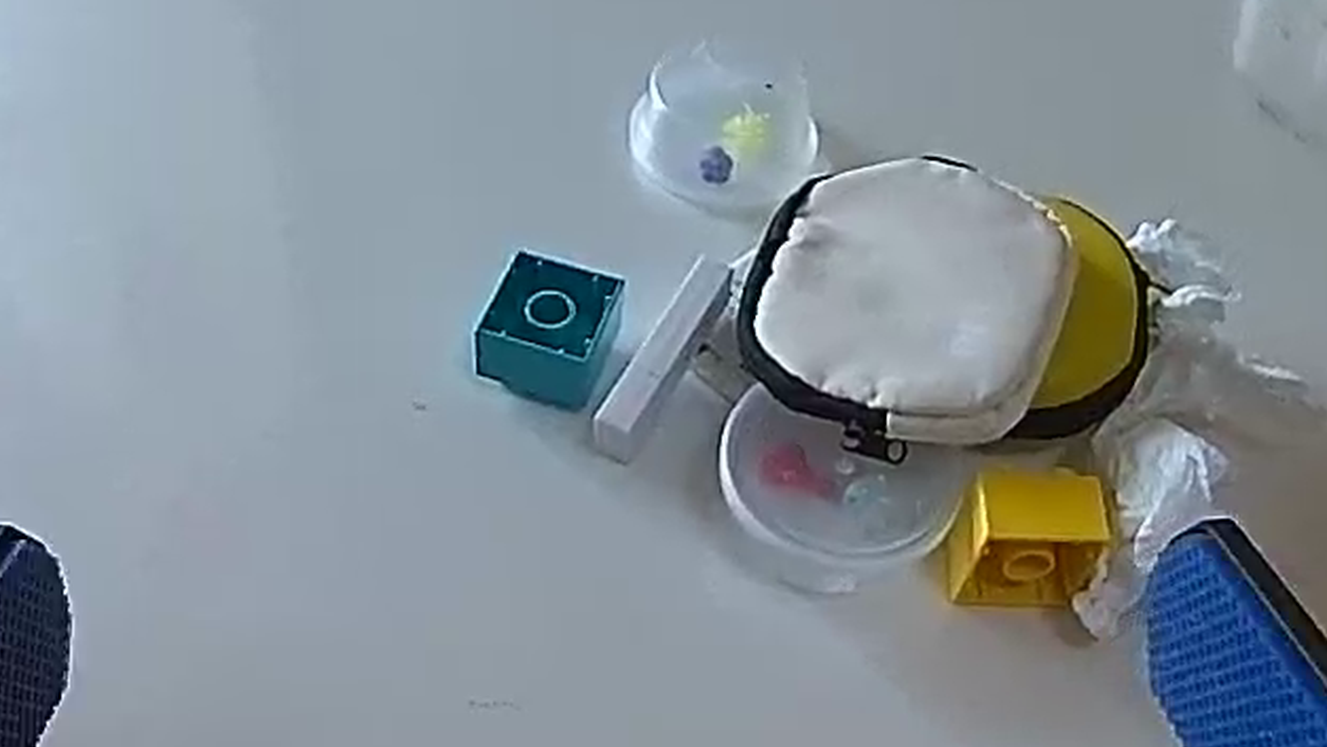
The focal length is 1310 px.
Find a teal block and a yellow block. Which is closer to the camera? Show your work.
Teal block: at (553, 320), depth ≈ 35.0 cm
Yellow block: at (1035, 530), depth ≈ 28.7 cm
Depths: 28.7 < 35.0
Closer to the camera: yellow block
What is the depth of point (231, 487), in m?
0.32
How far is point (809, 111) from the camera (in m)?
0.44
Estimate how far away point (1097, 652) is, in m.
0.30
